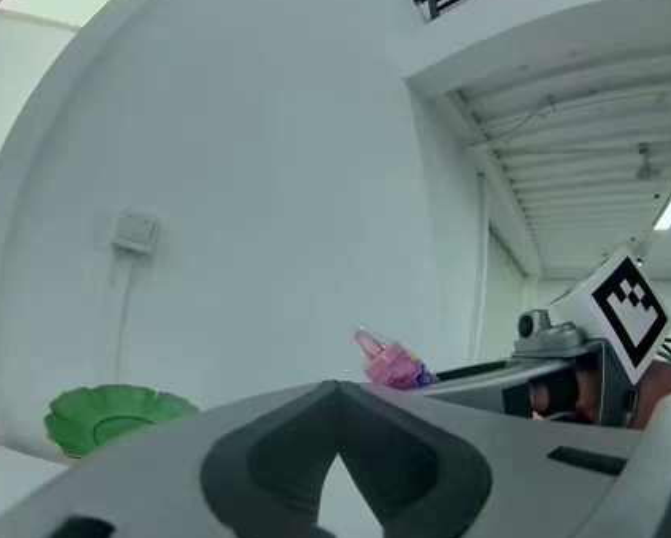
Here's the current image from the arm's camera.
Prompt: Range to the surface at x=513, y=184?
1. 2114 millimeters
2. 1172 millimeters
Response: 1.

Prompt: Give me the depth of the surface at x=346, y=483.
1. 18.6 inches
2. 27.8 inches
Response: 1.

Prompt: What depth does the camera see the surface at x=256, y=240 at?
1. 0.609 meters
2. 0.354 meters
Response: 1.

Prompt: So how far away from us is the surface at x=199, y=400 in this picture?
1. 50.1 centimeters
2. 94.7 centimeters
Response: 1.

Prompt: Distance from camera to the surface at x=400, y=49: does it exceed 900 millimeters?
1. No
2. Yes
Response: 2.

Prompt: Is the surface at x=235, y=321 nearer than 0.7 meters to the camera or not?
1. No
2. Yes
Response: 2.

